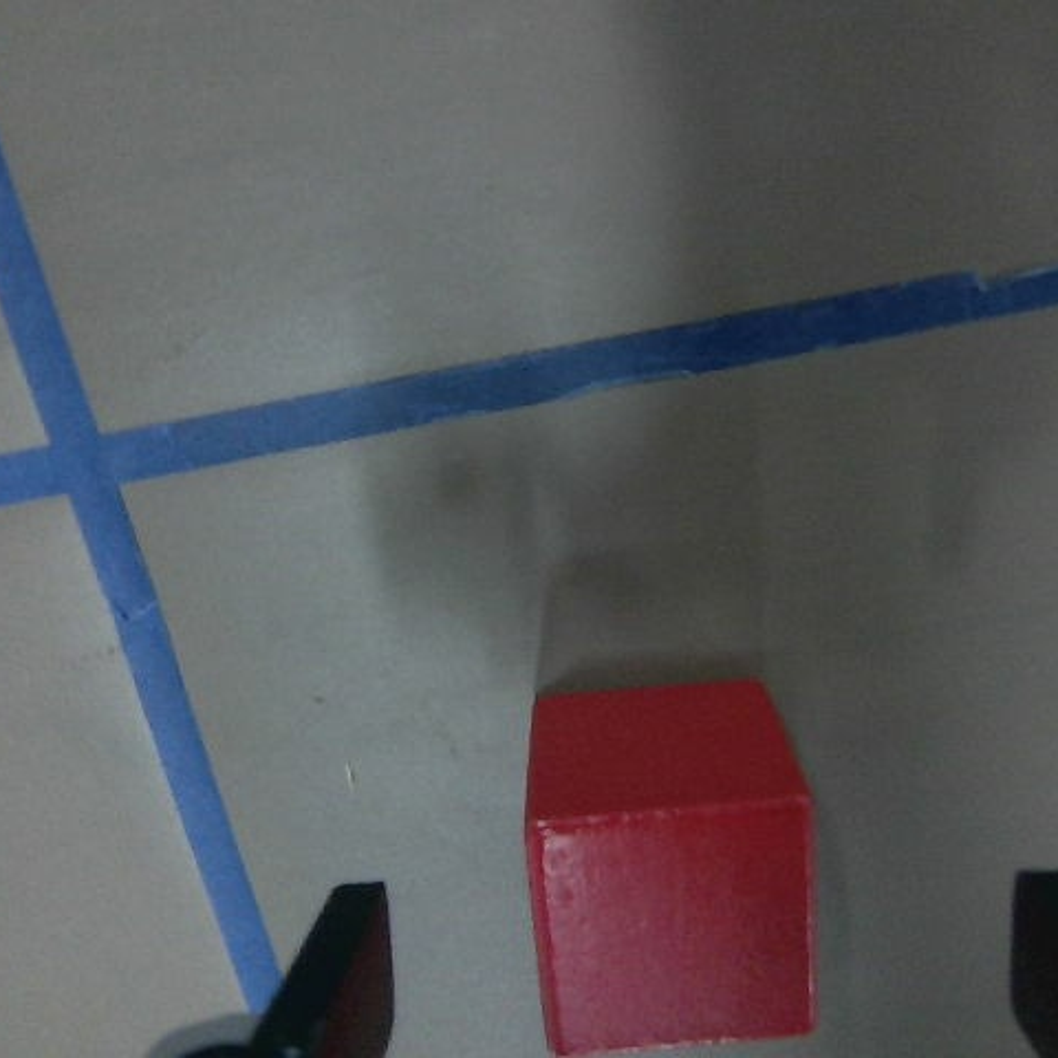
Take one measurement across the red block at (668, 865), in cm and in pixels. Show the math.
Actual size ≈ 4.8 cm
Edges: (529, 877), (813, 854)
Apparent size = √((813 - 529)² + (877 - 854)²) = 285 px
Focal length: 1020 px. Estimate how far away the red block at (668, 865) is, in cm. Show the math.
Distance from the camera = focal length · actual size / apparent size = 1020 · 4.8 / 285 = 17.2 cm
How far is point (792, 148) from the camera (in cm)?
18.5
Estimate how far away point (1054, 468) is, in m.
0.205
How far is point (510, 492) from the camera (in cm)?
20.2
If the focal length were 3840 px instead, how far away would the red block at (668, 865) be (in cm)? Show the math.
Distance from the camera = focal length · actual size / apparent size = 3840 · 4.8 / 285 = 64.7 cm
